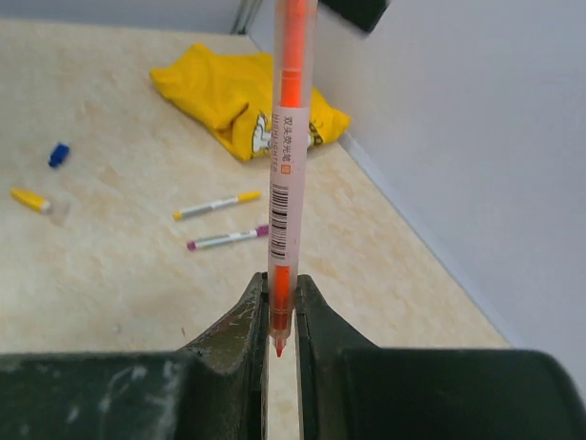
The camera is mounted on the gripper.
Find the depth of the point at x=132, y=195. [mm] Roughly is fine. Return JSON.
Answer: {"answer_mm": 478}
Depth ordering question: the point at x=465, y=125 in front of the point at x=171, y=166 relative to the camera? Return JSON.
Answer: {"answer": false}
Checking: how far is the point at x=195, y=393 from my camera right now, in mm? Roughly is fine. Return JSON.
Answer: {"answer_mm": 31}
